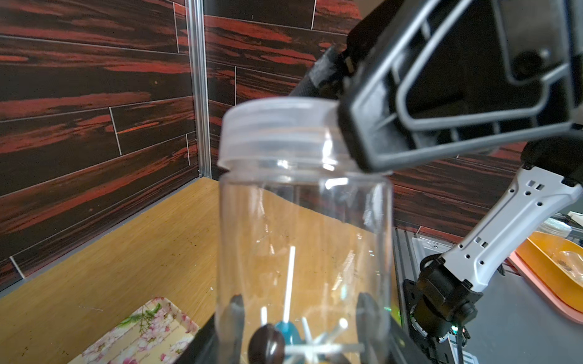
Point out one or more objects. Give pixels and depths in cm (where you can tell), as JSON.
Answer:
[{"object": "clear plastic jar", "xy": [303, 223]}, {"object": "candies", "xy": [281, 339], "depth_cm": 5.6}, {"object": "translucent lid", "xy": [278, 132]}]

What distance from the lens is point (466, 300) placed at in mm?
331

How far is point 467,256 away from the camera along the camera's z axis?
337 millimetres

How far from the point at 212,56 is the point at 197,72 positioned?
67 millimetres

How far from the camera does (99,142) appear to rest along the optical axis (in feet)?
1.560

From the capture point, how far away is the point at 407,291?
0.476m

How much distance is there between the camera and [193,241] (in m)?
0.528

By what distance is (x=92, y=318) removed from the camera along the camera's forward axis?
35.8cm

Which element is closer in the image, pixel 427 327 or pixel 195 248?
pixel 427 327

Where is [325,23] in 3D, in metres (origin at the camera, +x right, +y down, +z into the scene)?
(0.088, -0.378, 0.541)

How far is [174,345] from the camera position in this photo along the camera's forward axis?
13.29 inches

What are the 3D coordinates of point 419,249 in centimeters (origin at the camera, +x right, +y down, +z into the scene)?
(38.3, 18.9, 61.8)

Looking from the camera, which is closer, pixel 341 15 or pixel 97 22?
pixel 97 22

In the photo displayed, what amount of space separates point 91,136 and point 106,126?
0.036 metres

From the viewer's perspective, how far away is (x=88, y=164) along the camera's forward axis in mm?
465

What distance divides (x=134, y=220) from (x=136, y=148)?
17.7cm

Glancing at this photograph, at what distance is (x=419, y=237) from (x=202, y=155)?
2.618 ft
